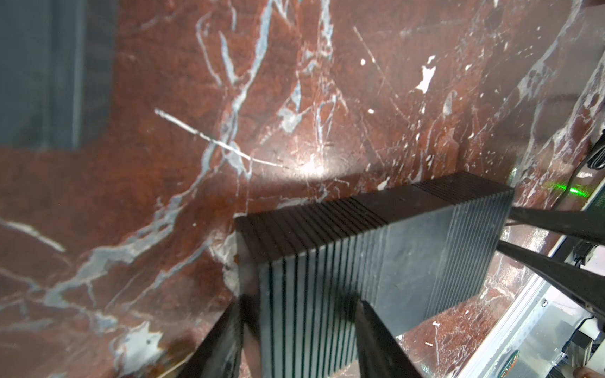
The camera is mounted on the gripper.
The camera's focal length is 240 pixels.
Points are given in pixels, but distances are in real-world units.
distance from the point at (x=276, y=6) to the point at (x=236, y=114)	0.033 m
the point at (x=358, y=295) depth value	0.094 m
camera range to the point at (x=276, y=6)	0.071 m
